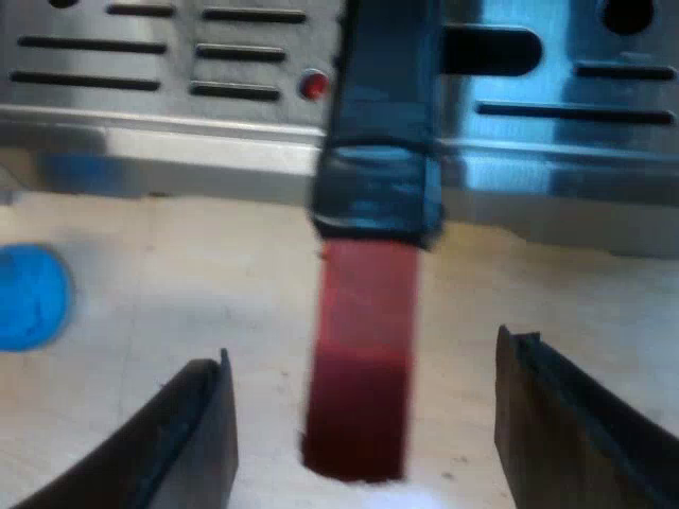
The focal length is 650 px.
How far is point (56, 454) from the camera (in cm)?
29.3
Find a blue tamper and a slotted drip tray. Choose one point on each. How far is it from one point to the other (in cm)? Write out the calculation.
Blue tamper: at (27, 297), depth ~ 28.7 cm
Slotted drip tray: at (159, 64), depth ~ 26.1 cm
Offset in the image plane ~ 11.5 cm
Depth offset = 28.7 - 26.1 = 2.6 cm
Distance = sqrt(offset in the image plane**2 + depth offset**2) = sqrt(11.5**2 + 2.6**2) = 11.8 cm
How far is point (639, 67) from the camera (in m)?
0.224
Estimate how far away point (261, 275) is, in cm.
29.4
